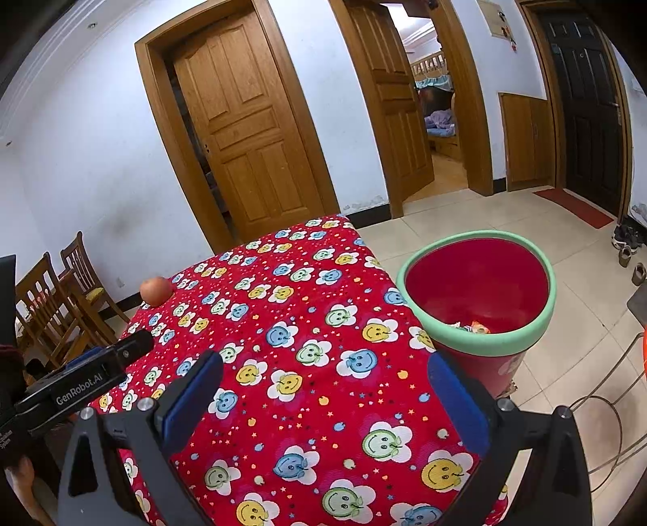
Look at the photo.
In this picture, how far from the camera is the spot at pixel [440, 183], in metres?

2.102 metres

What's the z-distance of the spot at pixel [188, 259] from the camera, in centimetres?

173.2 centimetres

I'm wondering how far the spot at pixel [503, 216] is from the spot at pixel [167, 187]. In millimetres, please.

2353 millimetres

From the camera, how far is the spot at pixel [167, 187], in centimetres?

138.9 centimetres

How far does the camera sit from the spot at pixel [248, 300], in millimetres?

372 millimetres

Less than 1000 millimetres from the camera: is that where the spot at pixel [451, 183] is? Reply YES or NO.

NO

